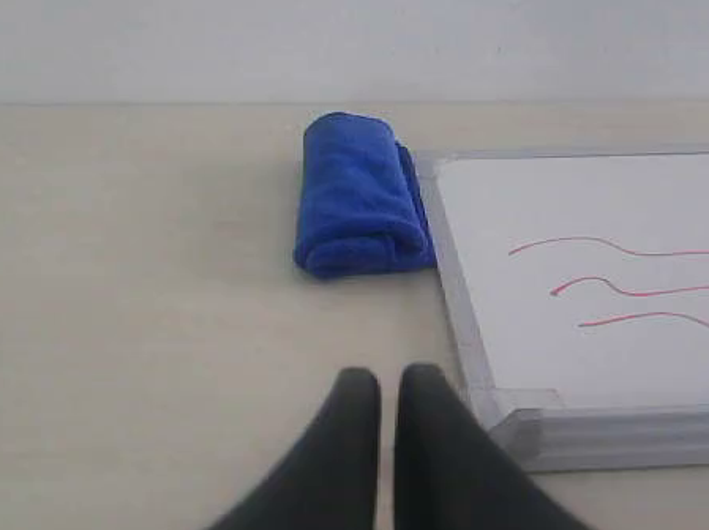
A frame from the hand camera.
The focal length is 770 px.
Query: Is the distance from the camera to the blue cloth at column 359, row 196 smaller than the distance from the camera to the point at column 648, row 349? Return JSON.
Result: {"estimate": false}
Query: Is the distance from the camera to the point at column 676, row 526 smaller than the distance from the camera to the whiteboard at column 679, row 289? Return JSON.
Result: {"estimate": true}
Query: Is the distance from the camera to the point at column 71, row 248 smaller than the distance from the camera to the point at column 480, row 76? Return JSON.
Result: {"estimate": true}
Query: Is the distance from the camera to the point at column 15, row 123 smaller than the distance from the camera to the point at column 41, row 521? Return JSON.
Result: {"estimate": false}
